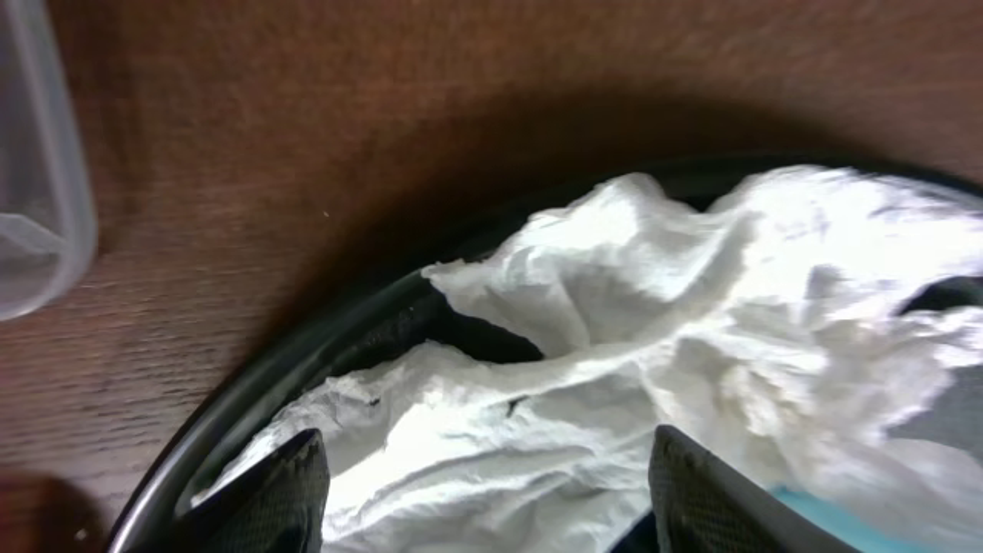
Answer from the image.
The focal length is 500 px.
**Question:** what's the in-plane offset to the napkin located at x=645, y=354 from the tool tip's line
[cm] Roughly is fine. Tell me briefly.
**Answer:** Approximately 4 cm to the right and 0 cm up.

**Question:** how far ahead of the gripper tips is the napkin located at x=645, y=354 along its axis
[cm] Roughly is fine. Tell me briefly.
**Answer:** I'd say 3 cm.

